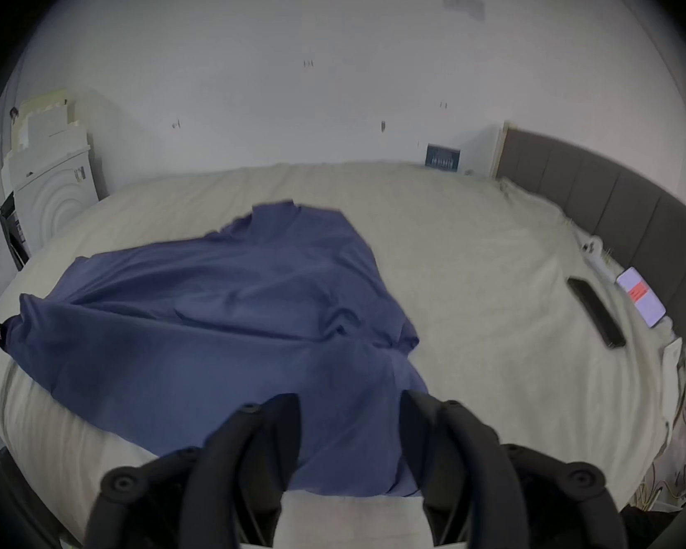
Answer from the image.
**Distance of pixel (487,102) from the lens?**
31.7in

**What distance is there between pixel (487,102) and pixel (472,264)?**
42.6in

**how far between pixel (523,139) and pixel (393,102)**
23.1in

**Which of these two is further from the camera: pixel (231,439), pixel (342,480)?**
pixel (342,480)

**Pixel (523,139) or pixel (472,264), farther from camera?**
pixel (523,139)

